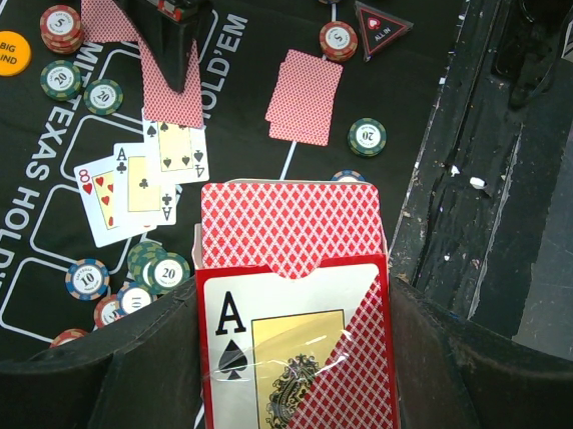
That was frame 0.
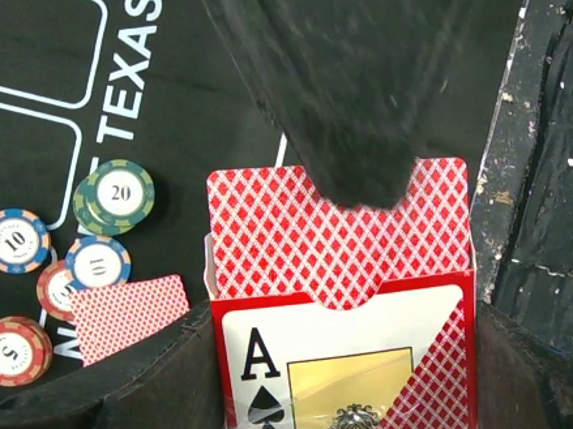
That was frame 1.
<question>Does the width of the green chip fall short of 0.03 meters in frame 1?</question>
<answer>no</answer>
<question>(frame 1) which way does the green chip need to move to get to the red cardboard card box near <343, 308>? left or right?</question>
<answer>right</answer>
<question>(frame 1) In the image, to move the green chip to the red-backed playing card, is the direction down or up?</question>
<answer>down</answer>
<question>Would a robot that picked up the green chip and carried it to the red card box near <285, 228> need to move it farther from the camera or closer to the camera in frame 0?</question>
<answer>closer</answer>
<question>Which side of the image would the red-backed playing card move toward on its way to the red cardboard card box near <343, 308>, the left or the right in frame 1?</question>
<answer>right</answer>
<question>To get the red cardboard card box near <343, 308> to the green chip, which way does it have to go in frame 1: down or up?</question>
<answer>up</answer>
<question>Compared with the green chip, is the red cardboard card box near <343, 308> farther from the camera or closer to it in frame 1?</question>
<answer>closer</answer>
